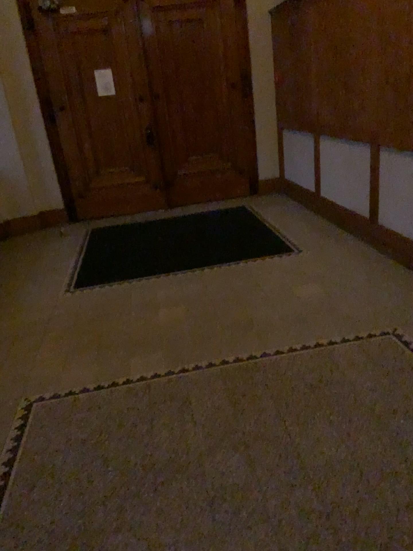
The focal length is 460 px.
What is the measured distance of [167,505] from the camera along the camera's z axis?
1741 mm

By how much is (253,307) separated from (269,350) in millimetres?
562

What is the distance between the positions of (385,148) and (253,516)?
298 cm

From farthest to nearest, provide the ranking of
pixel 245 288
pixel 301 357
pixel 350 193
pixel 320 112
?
pixel 320 112, pixel 350 193, pixel 245 288, pixel 301 357

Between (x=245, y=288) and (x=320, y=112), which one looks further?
(x=320, y=112)

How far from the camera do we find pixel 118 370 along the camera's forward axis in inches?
105

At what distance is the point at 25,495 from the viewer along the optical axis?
6.12ft

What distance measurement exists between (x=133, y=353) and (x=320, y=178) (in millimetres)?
3065

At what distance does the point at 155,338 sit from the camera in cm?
297

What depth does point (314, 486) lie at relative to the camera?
1.75m

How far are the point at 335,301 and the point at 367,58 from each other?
6.38 feet

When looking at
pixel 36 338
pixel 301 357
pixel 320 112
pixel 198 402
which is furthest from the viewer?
pixel 320 112

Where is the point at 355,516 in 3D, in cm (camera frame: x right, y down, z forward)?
(52, 86, 161)

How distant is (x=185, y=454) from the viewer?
198 centimetres

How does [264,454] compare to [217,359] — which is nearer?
[264,454]

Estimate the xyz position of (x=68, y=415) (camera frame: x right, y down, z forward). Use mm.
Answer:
(-691, 737, 2324)

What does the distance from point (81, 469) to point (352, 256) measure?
9.12 feet

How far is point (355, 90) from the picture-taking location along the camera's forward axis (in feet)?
12.7

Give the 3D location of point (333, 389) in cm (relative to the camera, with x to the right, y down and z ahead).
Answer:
(63, 59, 226)

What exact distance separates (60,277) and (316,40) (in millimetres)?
3360

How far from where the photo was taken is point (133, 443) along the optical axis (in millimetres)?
2076

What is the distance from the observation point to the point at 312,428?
203 centimetres

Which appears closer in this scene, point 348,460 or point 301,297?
point 348,460
